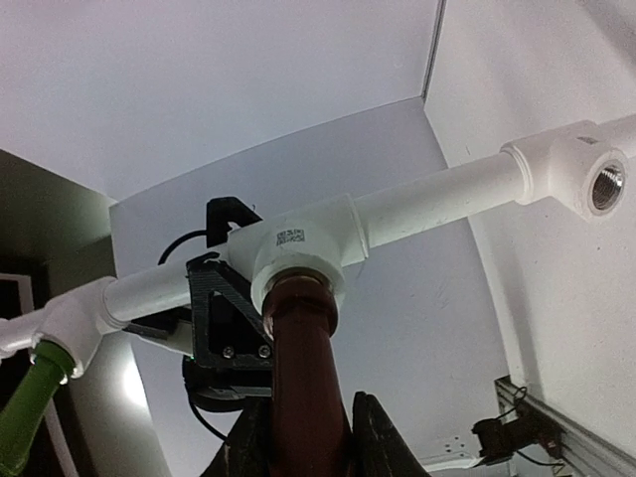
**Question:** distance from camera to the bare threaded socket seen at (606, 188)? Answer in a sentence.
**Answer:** The camera is separated from the bare threaded socket seen at (606, 188) by 124 millimeters.

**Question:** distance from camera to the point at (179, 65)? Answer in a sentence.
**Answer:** The camera is separated from the point at (179, 65) by 527 millimeters.

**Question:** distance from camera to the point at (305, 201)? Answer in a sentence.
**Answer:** The camera is separated from the point at (305, 201) by 850 millimeters.

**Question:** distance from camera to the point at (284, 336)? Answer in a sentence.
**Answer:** The camera is separated from the point at (284, 336) by 103 millimeters.

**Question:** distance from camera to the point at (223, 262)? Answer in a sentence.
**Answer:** The camera is separated from the point at (223, 262) by 154 millimeters.

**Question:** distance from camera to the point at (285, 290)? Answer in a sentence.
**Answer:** The camera is separated from the point at (285, 290) by 119 millimeters.

